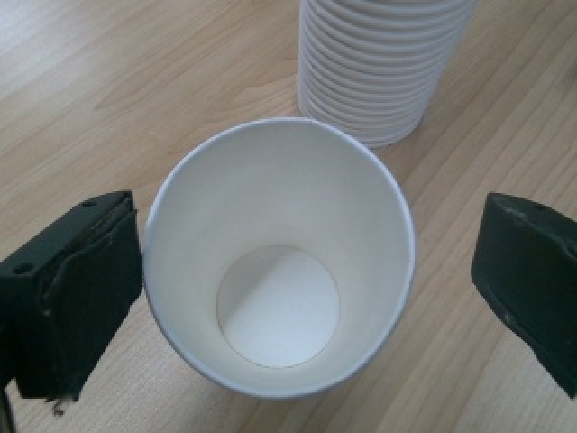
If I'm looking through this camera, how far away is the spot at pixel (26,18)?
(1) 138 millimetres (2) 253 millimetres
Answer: 2
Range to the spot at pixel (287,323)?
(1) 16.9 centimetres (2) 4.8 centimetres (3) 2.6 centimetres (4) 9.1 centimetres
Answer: 1
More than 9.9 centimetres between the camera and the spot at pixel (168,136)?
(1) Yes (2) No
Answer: 1
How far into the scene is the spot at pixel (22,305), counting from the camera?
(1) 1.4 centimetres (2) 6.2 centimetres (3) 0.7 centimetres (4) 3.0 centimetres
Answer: 2
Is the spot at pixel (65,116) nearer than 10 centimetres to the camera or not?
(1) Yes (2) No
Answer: 2
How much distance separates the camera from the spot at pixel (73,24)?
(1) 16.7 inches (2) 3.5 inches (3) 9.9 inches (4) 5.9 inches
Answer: 3
